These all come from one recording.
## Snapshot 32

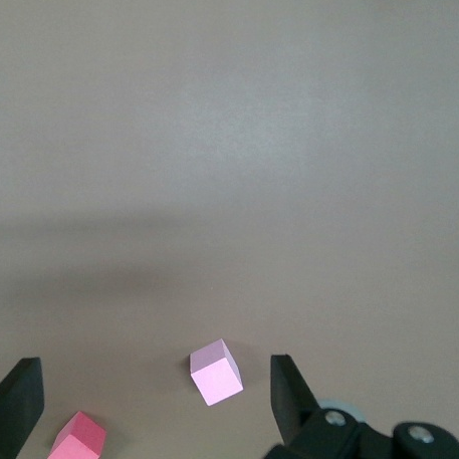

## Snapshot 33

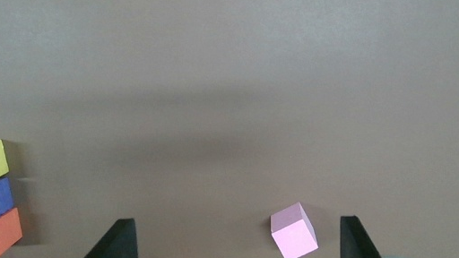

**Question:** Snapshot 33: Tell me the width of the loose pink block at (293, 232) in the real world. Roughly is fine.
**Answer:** Roughly 0.07m.

